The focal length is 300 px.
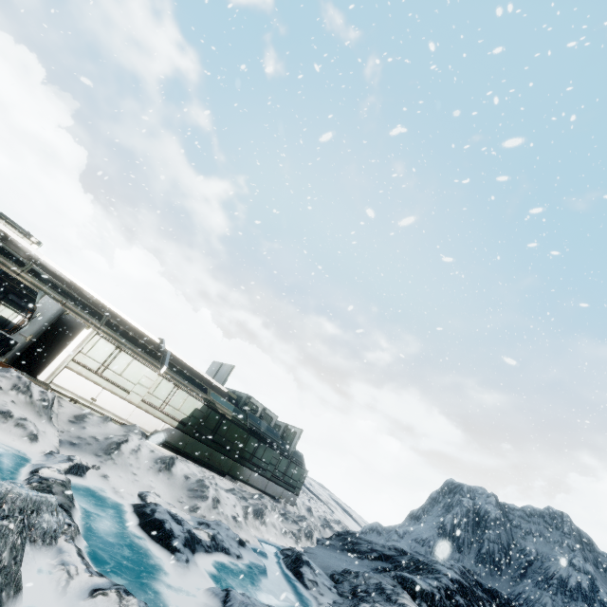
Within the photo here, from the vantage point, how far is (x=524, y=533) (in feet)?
93.9

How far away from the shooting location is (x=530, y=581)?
2359cm

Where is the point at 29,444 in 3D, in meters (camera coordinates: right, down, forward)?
(-7.35, 3.79, 8.16)

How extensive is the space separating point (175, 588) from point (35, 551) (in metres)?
2.66

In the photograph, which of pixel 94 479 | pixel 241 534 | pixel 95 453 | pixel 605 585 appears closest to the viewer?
pixel 94 479

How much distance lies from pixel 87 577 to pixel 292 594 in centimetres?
767

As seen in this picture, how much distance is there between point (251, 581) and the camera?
328 inches

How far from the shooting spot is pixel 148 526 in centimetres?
713

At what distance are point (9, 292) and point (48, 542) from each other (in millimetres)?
19260

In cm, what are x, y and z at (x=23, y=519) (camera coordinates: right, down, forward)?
(-339, 261, 367)

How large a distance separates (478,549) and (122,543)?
3292cm

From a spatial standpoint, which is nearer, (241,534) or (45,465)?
(45,465)

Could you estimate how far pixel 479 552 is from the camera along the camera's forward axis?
1057 inches

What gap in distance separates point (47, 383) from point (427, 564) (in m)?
18.7

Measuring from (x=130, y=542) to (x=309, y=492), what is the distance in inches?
1566

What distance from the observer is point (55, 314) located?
1262 centimetres

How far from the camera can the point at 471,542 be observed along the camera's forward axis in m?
27.8

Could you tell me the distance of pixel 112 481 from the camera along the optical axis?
9.09 meters

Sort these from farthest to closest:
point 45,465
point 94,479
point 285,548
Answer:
1. point 285,548
2. point 94,479
3. point 45,465

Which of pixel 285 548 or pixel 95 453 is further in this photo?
pixel 285 548

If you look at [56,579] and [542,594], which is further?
[542,594]

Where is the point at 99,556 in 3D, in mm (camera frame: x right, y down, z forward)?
(-3828, 4733, 5684)

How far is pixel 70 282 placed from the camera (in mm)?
15383
